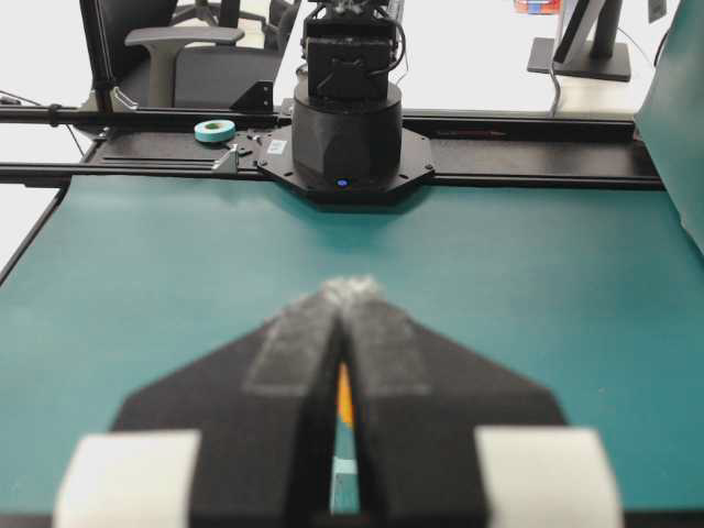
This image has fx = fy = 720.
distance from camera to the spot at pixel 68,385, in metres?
It's 0.499 metres away.

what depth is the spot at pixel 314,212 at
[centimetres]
It's about 74.3 centimetres away.

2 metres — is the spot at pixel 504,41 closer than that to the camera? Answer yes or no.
yes

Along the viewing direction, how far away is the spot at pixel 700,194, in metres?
Maybe 0.680 metres.

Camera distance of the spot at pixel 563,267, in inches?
It's roughly 26.3 inches from the lens.

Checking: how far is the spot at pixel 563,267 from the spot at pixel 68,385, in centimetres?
About 43.9 centimetres, straight-line.

